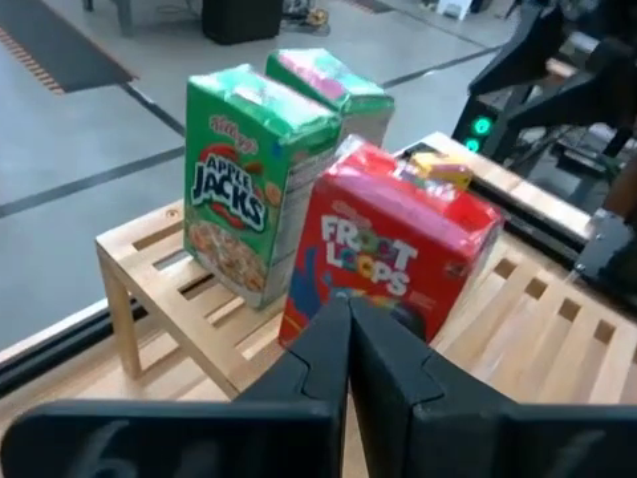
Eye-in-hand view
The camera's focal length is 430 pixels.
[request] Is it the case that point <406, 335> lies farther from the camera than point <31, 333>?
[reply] nope
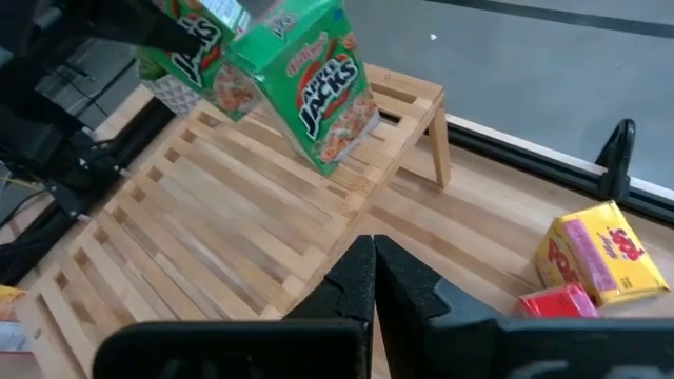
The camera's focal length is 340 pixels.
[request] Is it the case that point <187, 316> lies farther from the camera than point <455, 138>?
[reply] nope
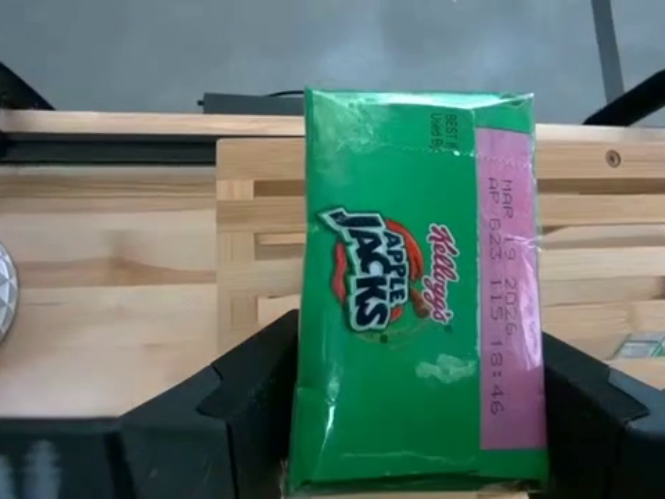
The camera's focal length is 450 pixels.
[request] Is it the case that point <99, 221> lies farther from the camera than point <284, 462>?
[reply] yep
